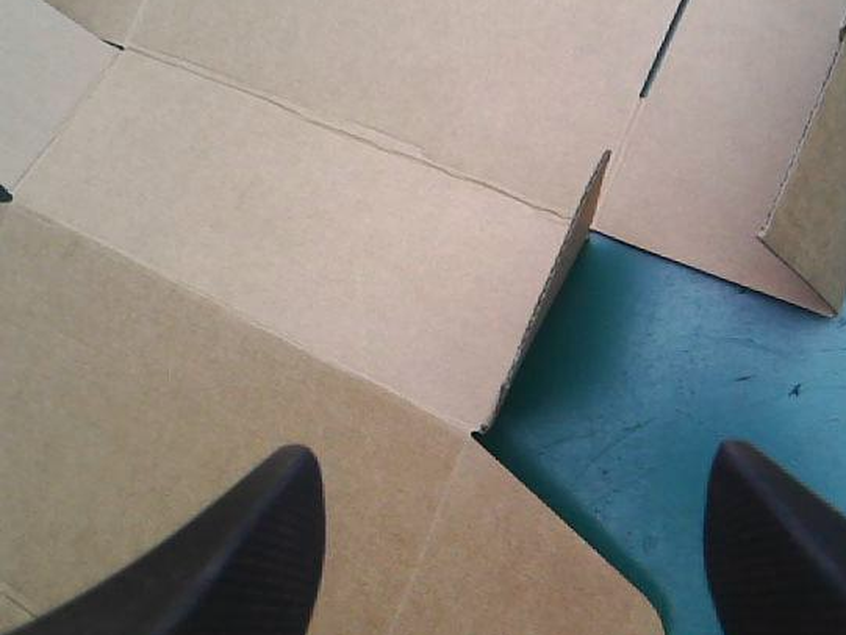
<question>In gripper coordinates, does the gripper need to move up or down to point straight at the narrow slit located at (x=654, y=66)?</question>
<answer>up</answer>
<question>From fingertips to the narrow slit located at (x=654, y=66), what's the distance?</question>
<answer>258 mm</answer>
